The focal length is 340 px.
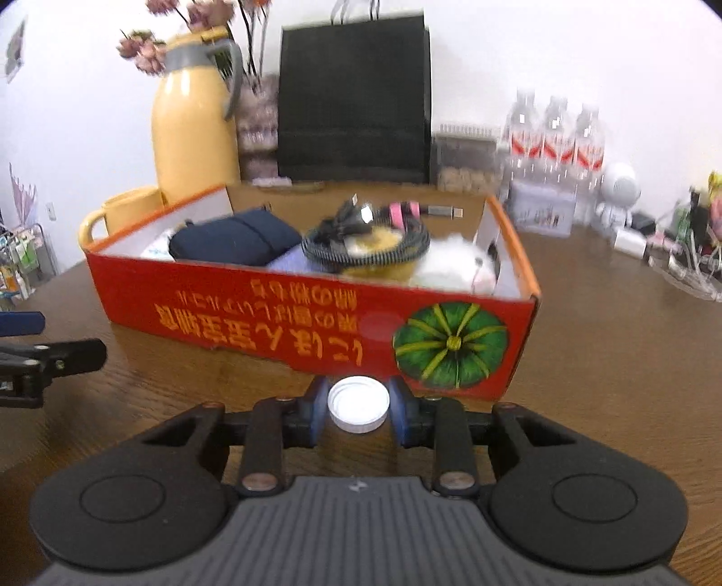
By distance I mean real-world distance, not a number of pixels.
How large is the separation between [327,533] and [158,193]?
1.615 ft

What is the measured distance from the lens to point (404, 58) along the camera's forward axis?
0.400 metres

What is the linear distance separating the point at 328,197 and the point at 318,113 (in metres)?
0.222

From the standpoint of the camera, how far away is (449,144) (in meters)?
0.439

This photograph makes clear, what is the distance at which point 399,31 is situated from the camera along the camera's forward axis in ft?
1.245

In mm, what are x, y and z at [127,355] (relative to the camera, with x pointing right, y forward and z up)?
(-177, 211, -42)

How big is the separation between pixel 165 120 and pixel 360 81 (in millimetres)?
299

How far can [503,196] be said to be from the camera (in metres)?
0.490

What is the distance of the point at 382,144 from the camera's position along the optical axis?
1.579 ft

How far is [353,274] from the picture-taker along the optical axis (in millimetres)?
223

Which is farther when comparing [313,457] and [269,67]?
[269,67]

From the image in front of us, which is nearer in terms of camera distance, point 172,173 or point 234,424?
point 234,424

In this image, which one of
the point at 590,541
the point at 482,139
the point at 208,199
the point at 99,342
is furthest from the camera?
the point at 482,139

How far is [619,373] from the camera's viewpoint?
19.1cm

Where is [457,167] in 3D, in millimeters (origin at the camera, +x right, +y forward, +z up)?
(146, 464, 201)

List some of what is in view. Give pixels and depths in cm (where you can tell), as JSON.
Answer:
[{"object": "table", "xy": [608, 352], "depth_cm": 21.2}, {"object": "white plush", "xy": [456, 261], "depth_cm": 22.6}, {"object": "dark pouch", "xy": [235, 245], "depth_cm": 24.7}, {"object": "red box", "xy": [315, 325], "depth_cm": 17.9}, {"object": "coiled cable", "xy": [365, 248]}, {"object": "cap", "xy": [358, 403]}]

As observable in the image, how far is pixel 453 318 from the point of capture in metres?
0.156

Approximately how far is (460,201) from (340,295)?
0.234 meters
